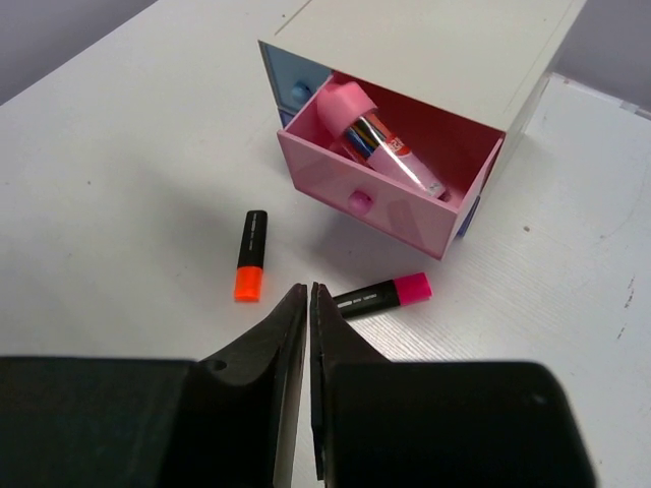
1. How far does the pink marker at x=401, y=292 sit from the orange marker at x=254, y=236?
~16.7 cm.
2. I'm about to grab the orange marker at x=254, y=236. How wide is it?
~2.6 cm.
3. Which of these two is further from the camera: the pink drawer at x=460, y=146, the pink marker at x=401, y=292?
The pink marker.
4. Estimate the camera's range to the orange marker at x=254, y=236.
~43.2 cm.
